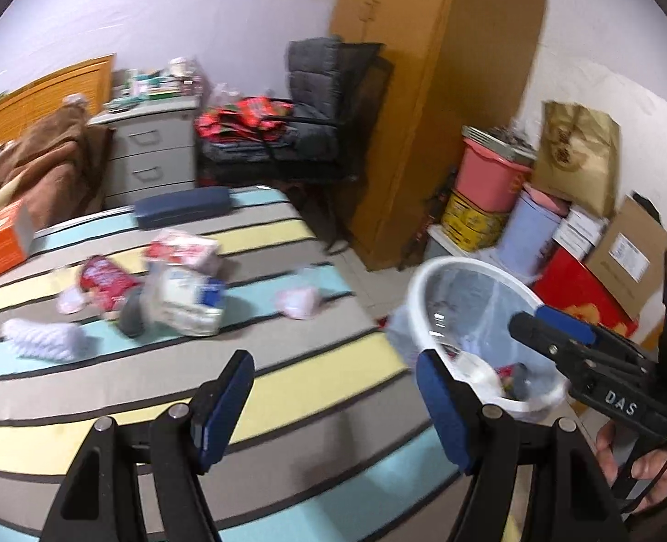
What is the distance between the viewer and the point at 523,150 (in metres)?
0.72

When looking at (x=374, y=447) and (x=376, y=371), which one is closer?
(x=374, y=447)

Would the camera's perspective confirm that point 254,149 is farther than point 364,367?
Yes

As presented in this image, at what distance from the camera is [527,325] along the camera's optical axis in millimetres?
145

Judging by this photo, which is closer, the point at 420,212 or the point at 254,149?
the point at 254,149

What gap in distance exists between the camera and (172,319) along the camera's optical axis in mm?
195

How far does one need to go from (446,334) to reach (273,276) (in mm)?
251

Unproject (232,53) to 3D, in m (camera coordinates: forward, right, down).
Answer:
(0.973, -0.471, -1.031)

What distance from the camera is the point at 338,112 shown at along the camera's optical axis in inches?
29.94

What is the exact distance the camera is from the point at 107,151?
0.64 m

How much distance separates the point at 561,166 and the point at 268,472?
931 mm

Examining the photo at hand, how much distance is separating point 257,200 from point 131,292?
26.7cm

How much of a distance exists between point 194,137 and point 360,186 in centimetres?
63.1

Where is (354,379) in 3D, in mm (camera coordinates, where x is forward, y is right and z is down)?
(220, 17, 89)

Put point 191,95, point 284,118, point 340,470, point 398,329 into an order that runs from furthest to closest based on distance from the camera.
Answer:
point 191,95, point 284,118, point 398,329, point 340,470

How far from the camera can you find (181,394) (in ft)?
0.58

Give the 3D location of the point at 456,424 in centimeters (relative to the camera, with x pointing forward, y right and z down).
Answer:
(6.8, 3.6, 4.4)

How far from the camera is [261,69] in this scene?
1090 mm

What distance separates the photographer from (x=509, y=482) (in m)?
0.04

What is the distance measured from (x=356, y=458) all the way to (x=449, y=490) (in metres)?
0.08

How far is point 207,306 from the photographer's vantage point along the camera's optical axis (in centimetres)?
20.2

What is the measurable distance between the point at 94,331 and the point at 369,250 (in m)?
0.97

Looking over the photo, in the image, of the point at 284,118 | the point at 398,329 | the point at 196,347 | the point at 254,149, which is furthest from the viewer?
the point at 254,149
